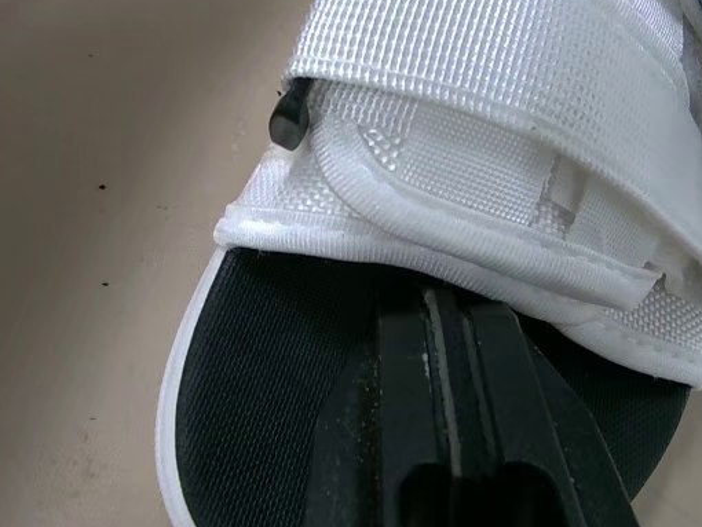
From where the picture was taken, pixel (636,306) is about 0.089 m away.
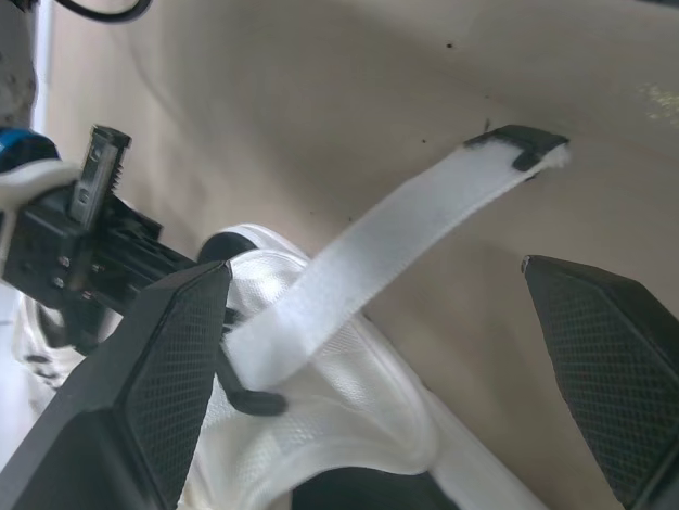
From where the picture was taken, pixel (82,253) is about 0.178 m away.
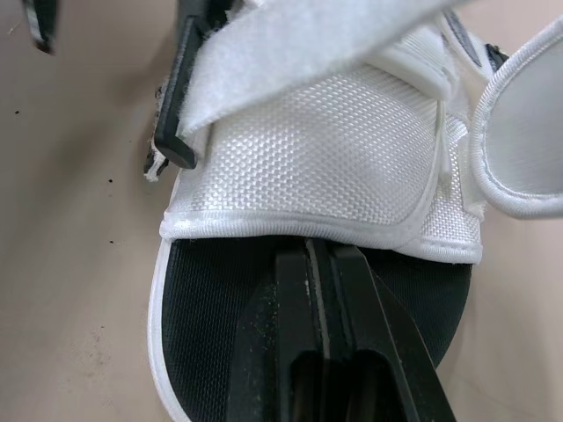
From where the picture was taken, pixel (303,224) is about 0.076 m away.
